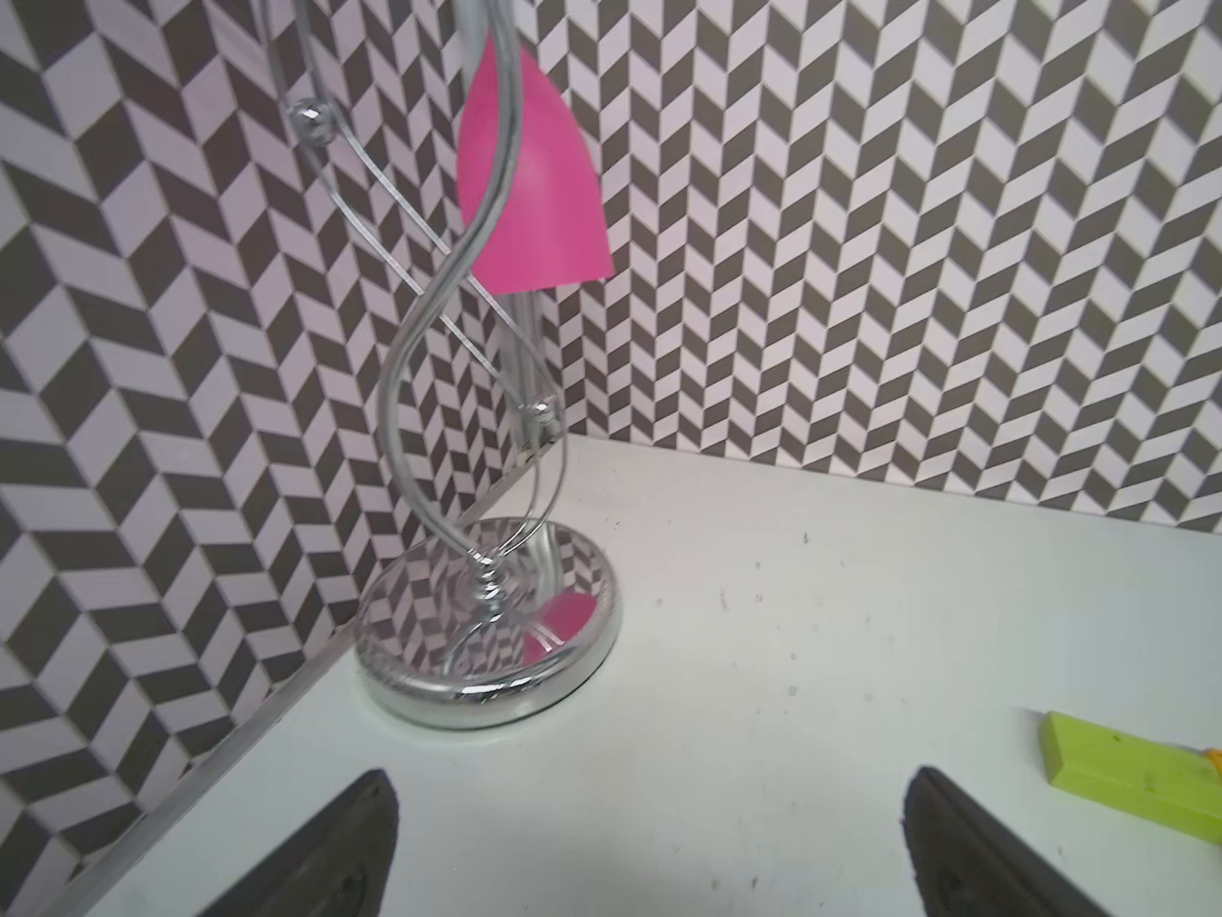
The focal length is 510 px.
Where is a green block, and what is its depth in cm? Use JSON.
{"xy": [1157, 781], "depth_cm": 20.9}
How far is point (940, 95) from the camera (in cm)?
34.8
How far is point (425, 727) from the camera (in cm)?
25.1
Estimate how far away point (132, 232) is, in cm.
22.4
